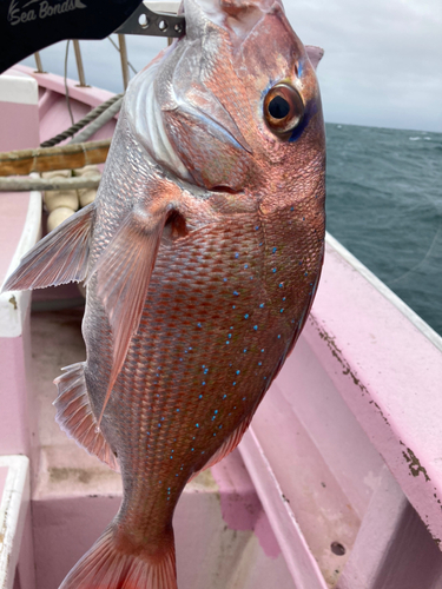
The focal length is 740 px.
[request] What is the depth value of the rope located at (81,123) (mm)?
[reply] Its depth is about 2035 millimetres.
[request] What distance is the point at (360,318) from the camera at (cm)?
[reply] Somewhere near 107.2 centimetres.
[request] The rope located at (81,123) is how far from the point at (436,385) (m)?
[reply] About 1.405 metres, straight-line.
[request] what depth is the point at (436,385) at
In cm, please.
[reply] Roughly 94.5 centimetres.
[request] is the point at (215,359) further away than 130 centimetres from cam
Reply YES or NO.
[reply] NO.
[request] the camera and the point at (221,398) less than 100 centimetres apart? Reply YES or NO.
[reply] YES.
